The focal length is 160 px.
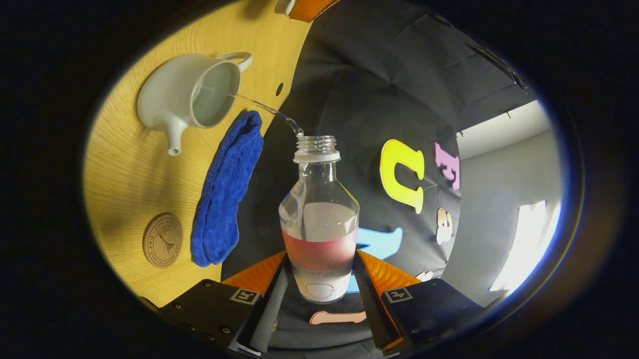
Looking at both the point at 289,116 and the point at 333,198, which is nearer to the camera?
the point at 333,198

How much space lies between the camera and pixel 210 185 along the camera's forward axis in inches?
8.62

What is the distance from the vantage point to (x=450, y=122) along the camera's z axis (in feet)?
2.547

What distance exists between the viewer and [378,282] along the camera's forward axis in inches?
3.20

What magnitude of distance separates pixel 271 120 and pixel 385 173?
1.639 feet

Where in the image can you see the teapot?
(187,97)

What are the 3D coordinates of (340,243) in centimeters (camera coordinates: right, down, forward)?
(1.3, 4.5, 9.9)

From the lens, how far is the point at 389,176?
2.004 feet

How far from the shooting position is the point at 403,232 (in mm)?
601

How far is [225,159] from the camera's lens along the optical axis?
0.784ft

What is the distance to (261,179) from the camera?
0.488 m

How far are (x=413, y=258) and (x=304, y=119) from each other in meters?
0.854

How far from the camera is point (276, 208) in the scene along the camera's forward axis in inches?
18.91

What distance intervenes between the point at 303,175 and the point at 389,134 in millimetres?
685

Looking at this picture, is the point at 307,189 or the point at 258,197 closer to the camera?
the point at 307,189

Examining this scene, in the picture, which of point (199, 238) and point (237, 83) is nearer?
point (237, 83)

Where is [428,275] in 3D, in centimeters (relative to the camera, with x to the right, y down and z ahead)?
(61.5, 60.1, 61.2)

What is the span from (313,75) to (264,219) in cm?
75.4
